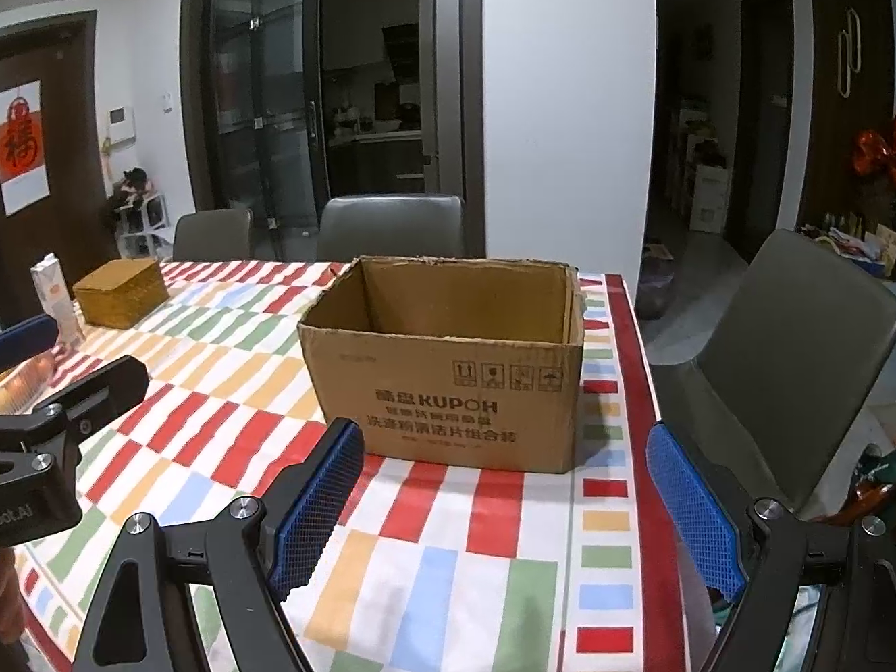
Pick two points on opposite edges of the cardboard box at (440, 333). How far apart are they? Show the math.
Physical size ≈ 20.2 cm
Edges: (433, 461), (445, 260)
Apparent size = √((445 - 433)² + (461 - 260)²) = 201 px
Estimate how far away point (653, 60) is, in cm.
117.2
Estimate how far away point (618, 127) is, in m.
1.31
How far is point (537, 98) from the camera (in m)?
1.30
